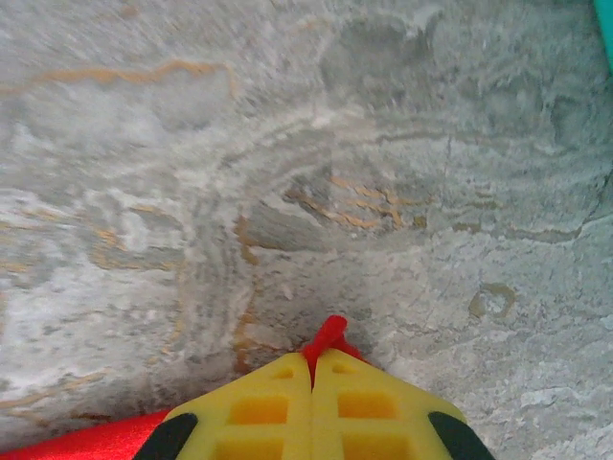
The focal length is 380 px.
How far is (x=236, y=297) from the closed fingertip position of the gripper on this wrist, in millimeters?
29

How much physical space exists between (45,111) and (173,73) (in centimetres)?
3.4

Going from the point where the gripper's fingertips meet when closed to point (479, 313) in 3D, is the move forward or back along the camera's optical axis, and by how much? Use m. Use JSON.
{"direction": "forward", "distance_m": 0.018}

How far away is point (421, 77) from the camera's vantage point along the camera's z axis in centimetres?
10.1

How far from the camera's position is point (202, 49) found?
0.096 m

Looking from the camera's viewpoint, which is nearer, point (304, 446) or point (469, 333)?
point (304, 446)

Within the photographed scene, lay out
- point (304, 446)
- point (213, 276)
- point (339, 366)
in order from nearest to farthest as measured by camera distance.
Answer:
point (304, 446)
point (339, 366)
point (213, 276)

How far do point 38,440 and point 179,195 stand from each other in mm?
81

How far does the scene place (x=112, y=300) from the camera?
0.102 meters

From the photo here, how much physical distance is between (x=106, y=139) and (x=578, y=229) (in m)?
0.136

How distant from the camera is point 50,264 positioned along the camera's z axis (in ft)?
0.326

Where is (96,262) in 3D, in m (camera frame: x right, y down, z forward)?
(-0.057, 0.009, 0.100)

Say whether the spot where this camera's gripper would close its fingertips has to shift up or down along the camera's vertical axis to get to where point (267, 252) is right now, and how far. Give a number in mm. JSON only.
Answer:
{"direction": "up", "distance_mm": 29}

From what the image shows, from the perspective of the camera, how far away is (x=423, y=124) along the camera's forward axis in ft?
0.338

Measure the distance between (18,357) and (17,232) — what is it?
0.115ft

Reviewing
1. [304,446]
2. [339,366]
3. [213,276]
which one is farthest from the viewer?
[213,276]

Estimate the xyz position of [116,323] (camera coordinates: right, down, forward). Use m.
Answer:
(-0.053, 0.026, 0.103)

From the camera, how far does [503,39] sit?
10.2 cm

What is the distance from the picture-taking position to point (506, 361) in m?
0.114

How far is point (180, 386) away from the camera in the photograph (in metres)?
0.107

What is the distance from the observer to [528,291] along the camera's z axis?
112 millimetres

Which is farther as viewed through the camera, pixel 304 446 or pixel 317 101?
pixel 317 101

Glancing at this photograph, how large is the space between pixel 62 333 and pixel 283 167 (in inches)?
3.00

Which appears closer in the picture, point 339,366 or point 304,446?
point 304,446

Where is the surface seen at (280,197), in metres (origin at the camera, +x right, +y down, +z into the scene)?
(-0.008, -0.009, 0.102)

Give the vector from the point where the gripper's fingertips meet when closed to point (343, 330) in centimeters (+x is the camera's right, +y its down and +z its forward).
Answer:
(0.9, -0.7, 1.2)
